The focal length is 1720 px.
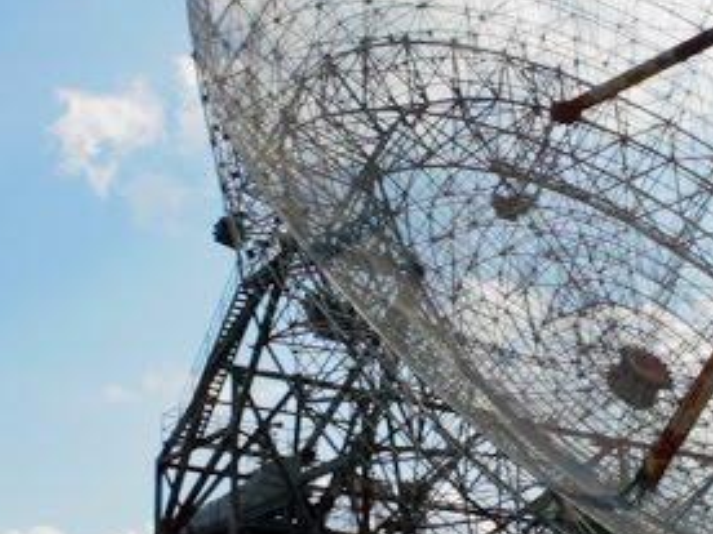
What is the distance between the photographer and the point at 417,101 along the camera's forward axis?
33.7 m

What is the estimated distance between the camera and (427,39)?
113 ft

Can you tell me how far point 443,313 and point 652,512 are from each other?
17.7ft

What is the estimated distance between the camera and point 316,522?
39.5 m

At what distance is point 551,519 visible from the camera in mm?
28861

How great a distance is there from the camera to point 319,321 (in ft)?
119

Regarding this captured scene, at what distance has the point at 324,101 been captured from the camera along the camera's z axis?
32.8 meters

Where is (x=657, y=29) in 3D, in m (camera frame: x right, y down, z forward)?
(6.21, -4.92, 35.35)

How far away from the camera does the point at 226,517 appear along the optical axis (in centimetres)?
4088

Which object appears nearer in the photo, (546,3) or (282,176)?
(282,176)

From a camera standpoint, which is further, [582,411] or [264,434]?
[264,434]

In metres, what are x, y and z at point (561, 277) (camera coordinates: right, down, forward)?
(4.01, 0.19, 33.51)

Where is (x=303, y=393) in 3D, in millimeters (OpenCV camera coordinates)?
(-1218, 2921, 39907)

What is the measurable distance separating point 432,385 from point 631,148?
10.7 meters

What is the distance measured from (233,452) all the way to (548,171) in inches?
440

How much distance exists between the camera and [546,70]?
114ft

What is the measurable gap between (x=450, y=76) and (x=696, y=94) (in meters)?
5.24

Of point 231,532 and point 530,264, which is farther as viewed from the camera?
point 231,532

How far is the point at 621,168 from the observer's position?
3518cm

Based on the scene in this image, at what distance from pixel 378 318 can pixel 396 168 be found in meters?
5.31

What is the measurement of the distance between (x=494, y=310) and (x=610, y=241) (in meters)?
3.71
